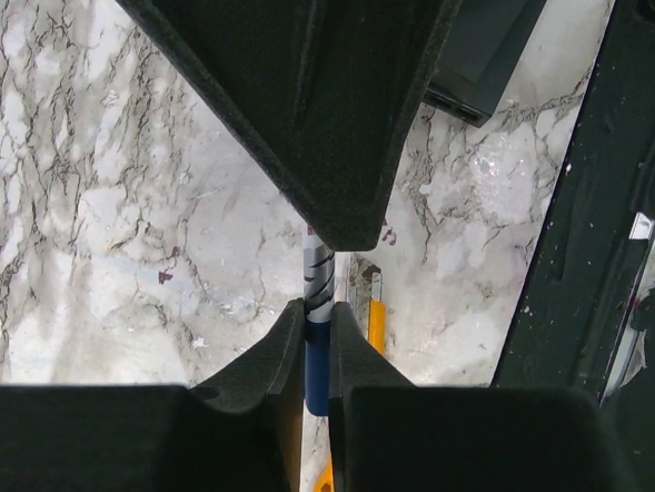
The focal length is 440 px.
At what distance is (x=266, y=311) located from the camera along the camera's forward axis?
10.48 inches

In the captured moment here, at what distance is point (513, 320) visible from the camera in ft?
0.841

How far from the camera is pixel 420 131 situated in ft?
0.857

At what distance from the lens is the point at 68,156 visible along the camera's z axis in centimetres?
27.6

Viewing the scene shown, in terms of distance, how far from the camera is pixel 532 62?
25.7 cm

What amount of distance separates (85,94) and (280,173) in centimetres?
24.8

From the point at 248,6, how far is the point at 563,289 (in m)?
0.247

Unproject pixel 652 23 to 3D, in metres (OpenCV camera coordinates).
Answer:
(0.192, -0.131, 0.252)

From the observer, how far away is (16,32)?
280 millimetres

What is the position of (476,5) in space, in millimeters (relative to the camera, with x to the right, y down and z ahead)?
(73, -117, 211)

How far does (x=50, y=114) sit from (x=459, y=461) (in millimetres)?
323

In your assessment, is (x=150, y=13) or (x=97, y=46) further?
(x=97, y=46)

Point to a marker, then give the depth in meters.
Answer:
(317, 357), 0.132 meters

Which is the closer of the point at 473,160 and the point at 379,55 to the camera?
the point at 379,55

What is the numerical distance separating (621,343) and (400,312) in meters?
0.132

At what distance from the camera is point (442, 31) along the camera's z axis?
3.07 inches

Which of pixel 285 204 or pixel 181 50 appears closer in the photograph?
pixel 181 50

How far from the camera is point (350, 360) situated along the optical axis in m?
0.092

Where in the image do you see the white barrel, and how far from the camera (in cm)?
[317,276], 13.5 cm
